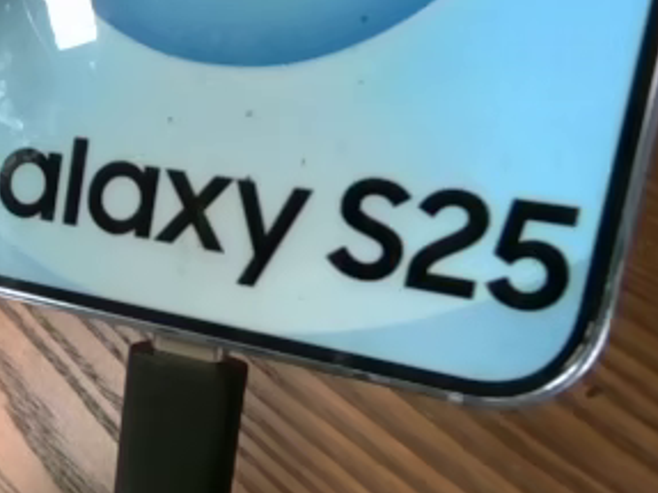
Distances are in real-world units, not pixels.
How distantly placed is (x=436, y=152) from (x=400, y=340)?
1.6 cm

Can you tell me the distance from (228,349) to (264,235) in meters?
0.012

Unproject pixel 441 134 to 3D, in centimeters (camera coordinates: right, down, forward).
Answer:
(0.9, -0.9, 6.6)

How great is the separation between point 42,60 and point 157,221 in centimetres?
2.1

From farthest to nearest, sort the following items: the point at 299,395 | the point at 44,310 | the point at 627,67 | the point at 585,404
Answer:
the point at 44,310 → the point at 299,395 → the point at 585,404 → the point at 627,67

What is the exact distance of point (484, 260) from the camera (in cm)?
6.5

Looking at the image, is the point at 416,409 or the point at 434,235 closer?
the point at 434,235

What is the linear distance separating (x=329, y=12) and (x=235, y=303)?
0.027 metres

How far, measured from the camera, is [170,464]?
0.249 ft

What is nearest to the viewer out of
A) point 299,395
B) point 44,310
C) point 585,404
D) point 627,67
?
point 627,67

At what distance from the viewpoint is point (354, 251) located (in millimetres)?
67

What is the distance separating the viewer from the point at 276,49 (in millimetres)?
68

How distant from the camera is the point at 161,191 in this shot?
2.77 inches

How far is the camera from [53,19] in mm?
72

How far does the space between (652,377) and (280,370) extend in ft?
0.285

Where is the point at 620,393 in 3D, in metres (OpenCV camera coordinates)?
(0.063, 0.033, 0.181)

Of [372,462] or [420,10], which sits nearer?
[420,10]

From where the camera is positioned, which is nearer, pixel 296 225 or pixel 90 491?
pixel 296 225

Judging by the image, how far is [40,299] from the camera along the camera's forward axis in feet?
0.239

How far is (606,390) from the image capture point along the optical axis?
0.182m

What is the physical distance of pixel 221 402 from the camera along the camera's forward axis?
3.01 inches

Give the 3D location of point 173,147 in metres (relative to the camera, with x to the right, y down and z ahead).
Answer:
(-0.015, -0.009, 0.070)
